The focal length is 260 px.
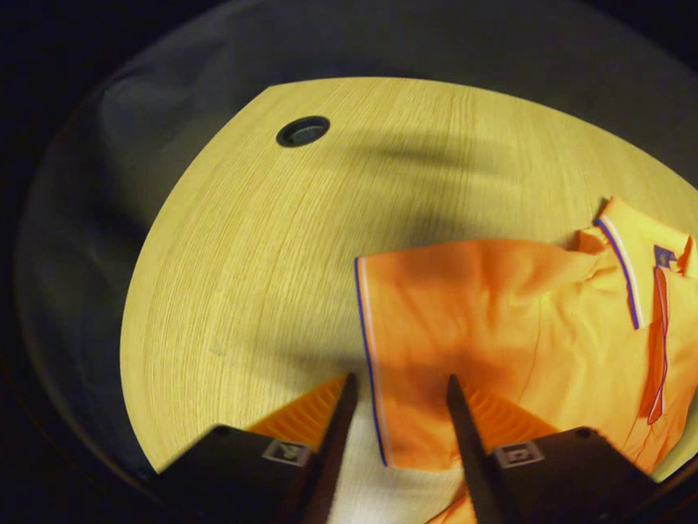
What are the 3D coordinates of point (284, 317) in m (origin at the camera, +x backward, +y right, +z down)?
(-0.165, -0.044, 0.040)

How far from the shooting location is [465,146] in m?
0.189

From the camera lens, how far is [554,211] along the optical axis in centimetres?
15.0

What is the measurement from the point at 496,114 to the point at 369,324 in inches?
10.54

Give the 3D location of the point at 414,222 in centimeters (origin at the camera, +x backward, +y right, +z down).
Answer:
(-17.1, 4.4, -3.2)

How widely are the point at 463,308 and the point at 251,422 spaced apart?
0.575 feet

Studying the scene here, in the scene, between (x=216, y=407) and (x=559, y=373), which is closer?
(x=559, y=373)

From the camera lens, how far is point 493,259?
0.476 feet

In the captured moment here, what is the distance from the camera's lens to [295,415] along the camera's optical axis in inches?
3.73

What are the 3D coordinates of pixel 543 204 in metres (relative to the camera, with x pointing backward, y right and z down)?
(-0.155, 0.148, -0.056)

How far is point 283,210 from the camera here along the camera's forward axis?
0.197 m

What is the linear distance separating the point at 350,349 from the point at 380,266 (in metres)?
0.062

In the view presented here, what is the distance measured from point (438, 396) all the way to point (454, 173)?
7.14 inches

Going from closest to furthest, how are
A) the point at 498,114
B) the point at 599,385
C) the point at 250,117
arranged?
the point at 599,385
the point at 498,114
the point at 250,117

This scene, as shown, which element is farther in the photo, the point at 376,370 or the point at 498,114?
the point at 498,114

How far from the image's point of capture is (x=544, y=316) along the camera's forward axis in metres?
0.126

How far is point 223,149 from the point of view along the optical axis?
0.254 m

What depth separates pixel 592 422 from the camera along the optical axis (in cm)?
8.1

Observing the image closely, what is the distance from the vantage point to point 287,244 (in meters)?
0.184

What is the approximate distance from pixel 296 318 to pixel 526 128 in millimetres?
293

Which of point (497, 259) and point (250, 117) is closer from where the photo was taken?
point (497, 259)

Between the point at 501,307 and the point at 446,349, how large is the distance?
4.6cm

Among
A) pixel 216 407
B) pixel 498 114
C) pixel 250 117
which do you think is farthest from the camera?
pixel 250 117
